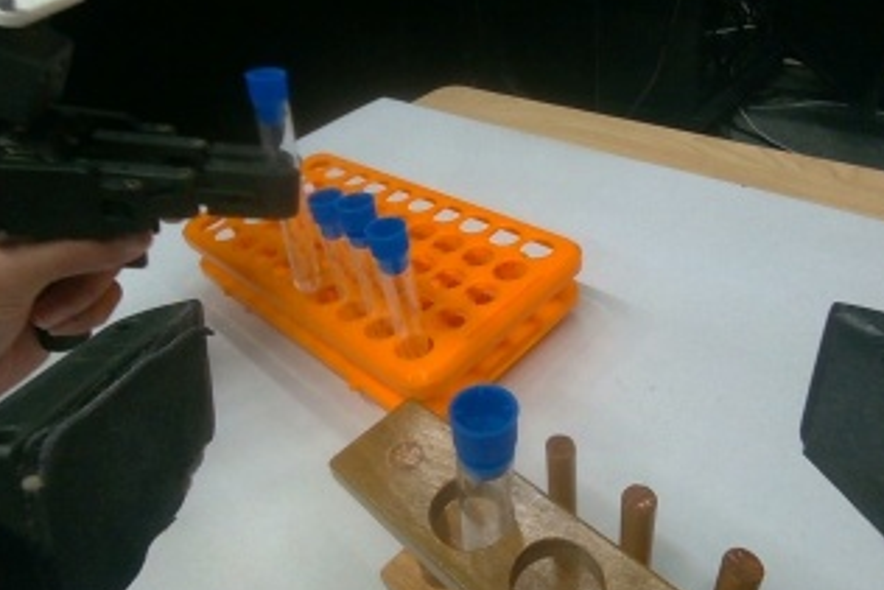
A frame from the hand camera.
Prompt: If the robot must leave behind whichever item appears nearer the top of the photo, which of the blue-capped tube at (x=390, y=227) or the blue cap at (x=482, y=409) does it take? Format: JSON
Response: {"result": "the blue cap"}

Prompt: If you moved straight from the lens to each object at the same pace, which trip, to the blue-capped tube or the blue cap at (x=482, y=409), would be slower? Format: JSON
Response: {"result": "the blue-capped tube"}

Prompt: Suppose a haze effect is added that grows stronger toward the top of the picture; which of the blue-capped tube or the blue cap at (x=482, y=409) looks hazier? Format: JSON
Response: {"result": "the blue-capped tube"}

